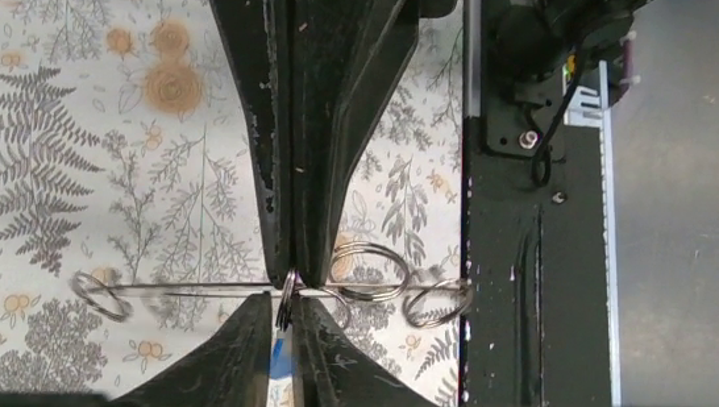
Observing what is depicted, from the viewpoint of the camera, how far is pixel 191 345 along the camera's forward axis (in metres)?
0.382

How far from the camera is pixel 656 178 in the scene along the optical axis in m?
0.521

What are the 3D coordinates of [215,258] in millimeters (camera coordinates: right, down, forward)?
(-106, 40, 402)

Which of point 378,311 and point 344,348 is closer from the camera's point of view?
point 344,348

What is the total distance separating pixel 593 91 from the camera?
529 millimetres

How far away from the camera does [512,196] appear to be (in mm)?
479

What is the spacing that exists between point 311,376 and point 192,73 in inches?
15.28

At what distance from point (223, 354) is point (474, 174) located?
0.401 m

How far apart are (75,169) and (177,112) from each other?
8.6 centimetres

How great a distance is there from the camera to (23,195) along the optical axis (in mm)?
375

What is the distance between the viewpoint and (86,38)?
0.417 meters

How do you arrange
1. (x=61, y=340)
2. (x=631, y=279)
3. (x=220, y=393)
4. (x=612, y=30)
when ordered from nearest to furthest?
(x=220, y=393), (x=61, y=340), (x=612, y=30), (x=631, y=279)

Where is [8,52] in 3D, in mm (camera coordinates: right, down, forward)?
(-263, -114, 398)

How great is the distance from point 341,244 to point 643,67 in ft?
1.074

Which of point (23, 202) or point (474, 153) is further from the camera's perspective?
point (474, 153)

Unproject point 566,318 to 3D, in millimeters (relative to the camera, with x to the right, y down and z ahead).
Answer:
(160, 91, 462)

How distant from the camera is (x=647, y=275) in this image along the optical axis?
493 millimetres

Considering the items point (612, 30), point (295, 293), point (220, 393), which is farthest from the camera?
point (612, 30)

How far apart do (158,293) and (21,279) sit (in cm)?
9.4

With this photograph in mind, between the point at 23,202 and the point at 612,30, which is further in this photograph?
the point at 612,30

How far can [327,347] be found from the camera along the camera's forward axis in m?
0.102

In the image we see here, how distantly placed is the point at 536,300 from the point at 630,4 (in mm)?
217

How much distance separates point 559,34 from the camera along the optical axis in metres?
0.429
